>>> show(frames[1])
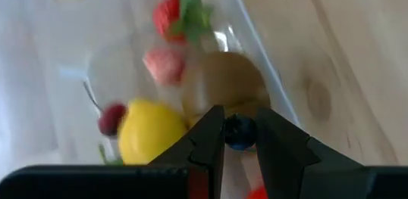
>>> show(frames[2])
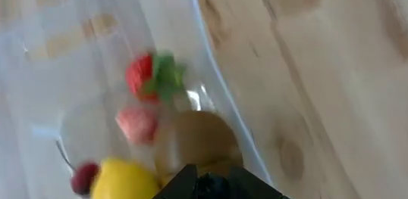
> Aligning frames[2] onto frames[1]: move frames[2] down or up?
up
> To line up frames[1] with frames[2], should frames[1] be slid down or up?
down
